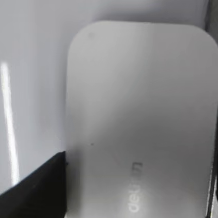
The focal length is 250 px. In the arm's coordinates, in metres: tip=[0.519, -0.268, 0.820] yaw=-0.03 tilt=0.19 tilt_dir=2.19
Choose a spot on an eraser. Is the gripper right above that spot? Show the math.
Eraser: pixel (144, 103)
Spot straight below the gripper: (142, 167)
Offset right in the picture ~ 0.001 m
Offset up in the picture ~ 0.034 m
Picture right, in the arm's axes = (cos(yaw), sin(yaw)) = (cos(-0.03), sin(-0.03)) = (1.000, -0.030)
Picture up, in the arm's axes = (-sin(yaw), cos(yaw)) = (0.030, 1.000)
Move = offset right * picture right + offset up * picture up = 0.001 * (1.000, -0.030) + 0.034 * (0.030, 1.000) = (0.002, 0.034) m
New position = tip + move = (0.519, -0.268) + (0.002, 0.034) = (0.521, -0.234) m
Length of the move = sqrt(0.002**2 + 0.034**2) = 0.034 m
Lined up (within 0.02 m)? 0.034 >= 0.02, so no
